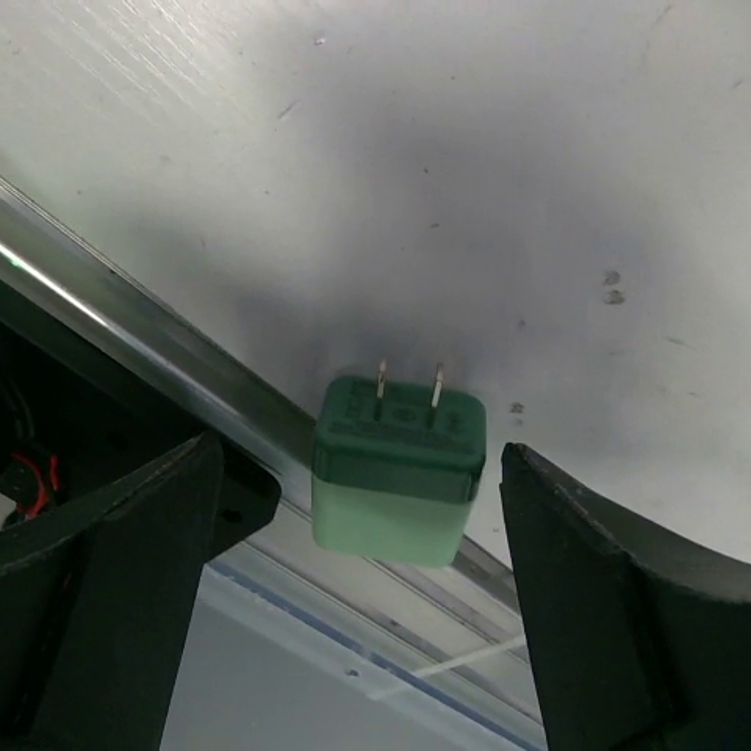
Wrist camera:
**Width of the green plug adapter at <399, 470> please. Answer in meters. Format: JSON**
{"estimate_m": 0.04}

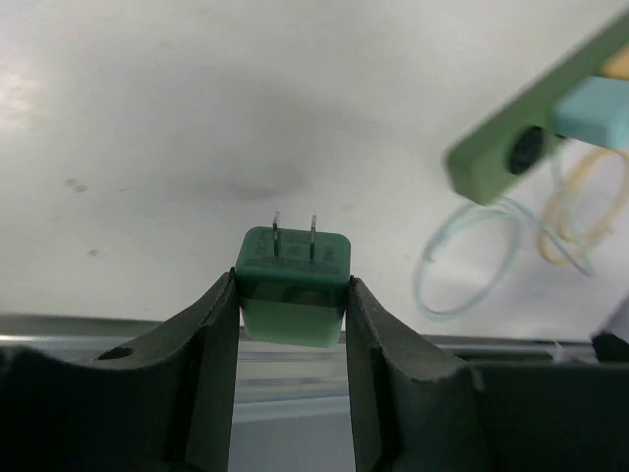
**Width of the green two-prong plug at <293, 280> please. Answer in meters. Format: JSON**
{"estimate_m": 0.04}

